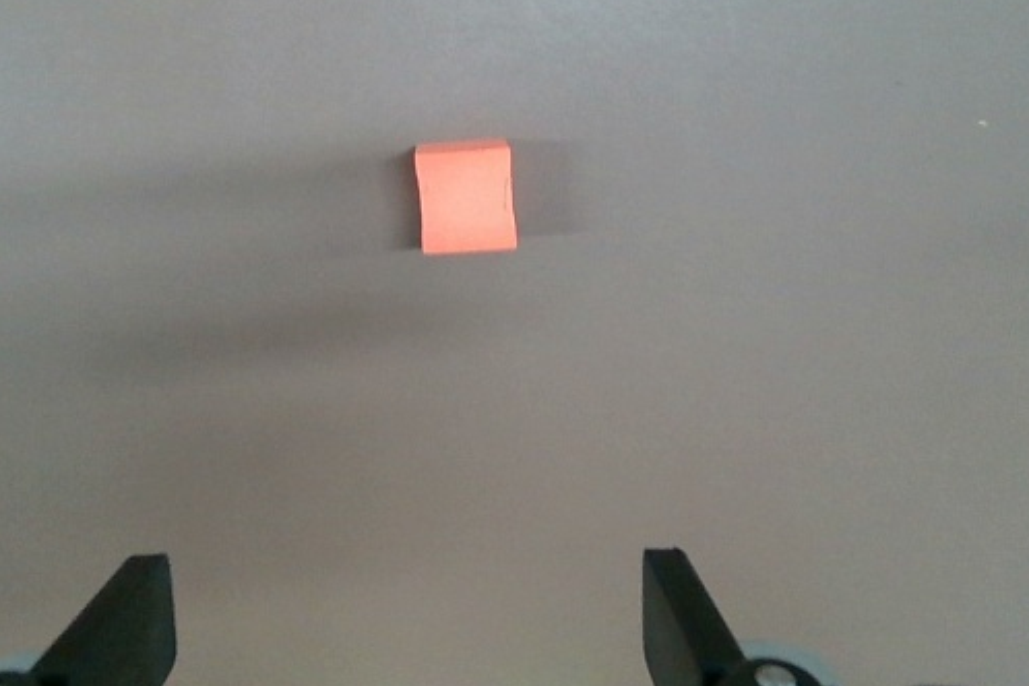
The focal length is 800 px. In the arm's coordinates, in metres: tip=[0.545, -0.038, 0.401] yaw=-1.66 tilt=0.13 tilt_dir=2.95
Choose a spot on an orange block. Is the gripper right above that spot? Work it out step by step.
Orange block: pixel (465, 199)
Going straight down, the gripper lands at: (446, 229)
Error right in the picture ≈ 0.012 m
Error up in the picture ≈ 0.019 m
Picture right, in the arm's axes = (cos(yaw), sin(yaw)) = (cos(-1.66), sin(-1.66)) = (-0.089, -0.996)
Picture up, in the arm's axes = (-sin(yaw), cos(yaw)) = (0.996, -0.089)
Move = error right * picture right + error up * picture up = 0.012 * (-0.089, -0.996) + 0.019 * (0.996, -0.089) = (0.018, -0.014) m
Goal = tip + move = (0.545, -0.038) + (0.018, -0.014) = (0.563, -0.052) m
Distance to move = sqrt(0.018^2 + (-0.014)^2) = 0.023 m
Lined up (within 0.02 m)? 0.023 >= 0.02, so no
